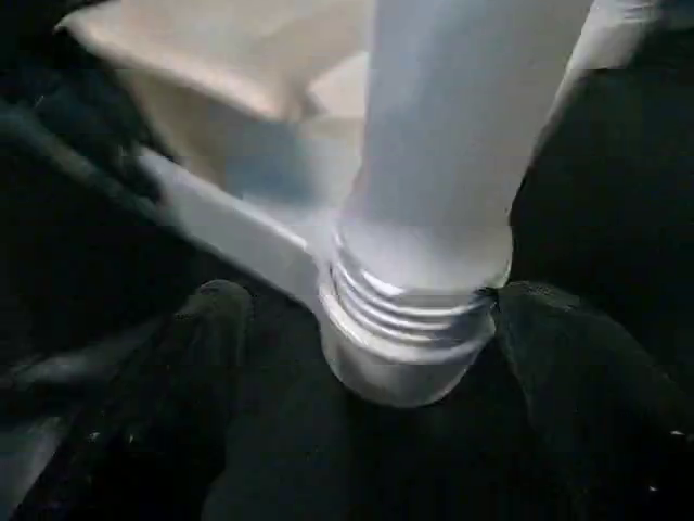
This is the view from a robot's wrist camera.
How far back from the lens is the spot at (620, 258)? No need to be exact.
19 cm

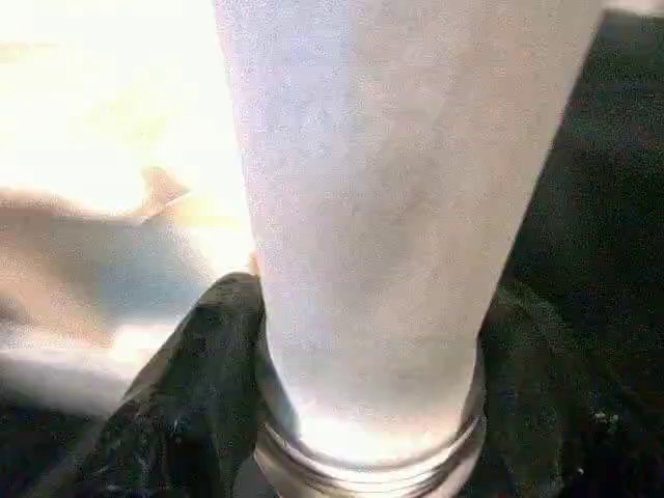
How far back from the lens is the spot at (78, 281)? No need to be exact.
14 cm

